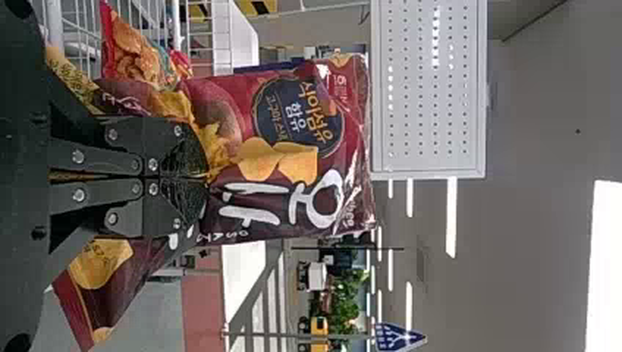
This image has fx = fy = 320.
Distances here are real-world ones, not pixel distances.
Question: Calculate the distance from pixel x=273, y=167 to pixel x=235, y=165. No need to be exact.
Answer: Somewhere around 0.02 metres.

Question: Calculate the distance from pixel x=267, y=116 to pixel x=326, y=170. No need to be exact.
Answer: Somewhere around 0.05 metres.

Question: Calculate the distance from pixel x=316, y=118 to pixel x=258, y=99. No need to be exact.
Answer: Somewhere around 0.04 metres.

Question: Give me the depth of pixel x=326, y=170. No need to be exact.
Answer: I'd estimate 0.20 metres.

Question: How far is pixel x=267, y=116 from where the picture was taken? No need to be exact.
Answer: 0.20 metres or so.

Question: How far back from the lens is pixel x=258, y=99? No need to be exact.
Answer: That's 0.20 metres.

